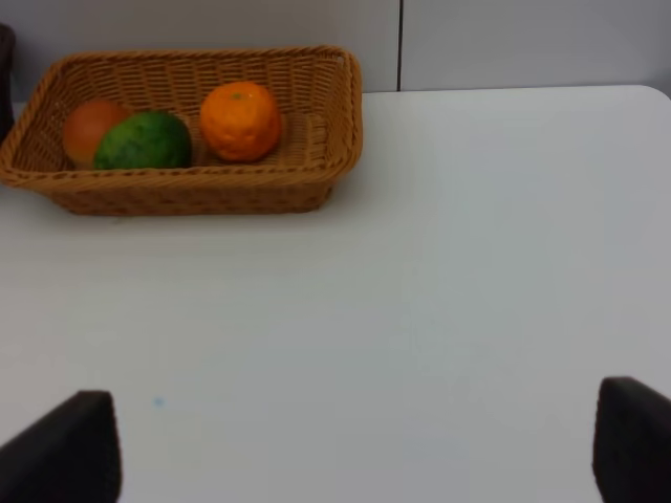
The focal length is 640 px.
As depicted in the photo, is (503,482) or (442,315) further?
(442,315)

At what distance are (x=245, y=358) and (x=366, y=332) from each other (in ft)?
0.287

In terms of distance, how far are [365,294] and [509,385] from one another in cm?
12.3

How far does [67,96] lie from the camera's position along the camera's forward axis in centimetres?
60.3

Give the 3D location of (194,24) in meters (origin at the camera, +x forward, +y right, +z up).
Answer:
(0.613, -0.137, 0.217)

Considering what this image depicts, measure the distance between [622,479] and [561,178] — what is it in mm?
489

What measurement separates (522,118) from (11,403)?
0.504 meters

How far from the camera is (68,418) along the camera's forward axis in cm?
9.9

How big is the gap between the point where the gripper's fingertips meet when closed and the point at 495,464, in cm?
30.1

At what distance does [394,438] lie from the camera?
403 millimetres

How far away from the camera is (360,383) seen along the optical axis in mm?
432

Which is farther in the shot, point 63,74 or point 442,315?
point 63,74

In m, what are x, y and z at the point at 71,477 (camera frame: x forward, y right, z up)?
(0.095, -0.039, -0.033)

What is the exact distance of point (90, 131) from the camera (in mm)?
540

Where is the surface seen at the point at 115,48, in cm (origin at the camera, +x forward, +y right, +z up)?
(62.9, -21.7, 19.9)

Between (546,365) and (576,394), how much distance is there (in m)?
0.027

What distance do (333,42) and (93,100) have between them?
24.0 cm

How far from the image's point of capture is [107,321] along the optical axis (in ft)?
1.564

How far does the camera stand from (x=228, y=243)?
1.733 feet

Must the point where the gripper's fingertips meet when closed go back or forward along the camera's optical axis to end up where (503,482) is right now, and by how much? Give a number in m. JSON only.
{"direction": "forward", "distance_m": 0.261}

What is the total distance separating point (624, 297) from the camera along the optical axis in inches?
18.69

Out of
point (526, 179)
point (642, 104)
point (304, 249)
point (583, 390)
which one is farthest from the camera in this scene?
point (642, 104)

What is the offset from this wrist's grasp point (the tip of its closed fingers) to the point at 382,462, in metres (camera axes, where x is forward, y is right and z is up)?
(0.273, 0.024, -0.099)

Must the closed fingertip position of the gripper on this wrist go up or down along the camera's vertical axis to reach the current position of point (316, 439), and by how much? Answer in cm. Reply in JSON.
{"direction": "down", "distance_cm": 8.8}

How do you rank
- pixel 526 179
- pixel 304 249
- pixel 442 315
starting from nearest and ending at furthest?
pixel 442 315 → pixel 304 249 → pixel 526 179

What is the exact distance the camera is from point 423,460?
1.288ft
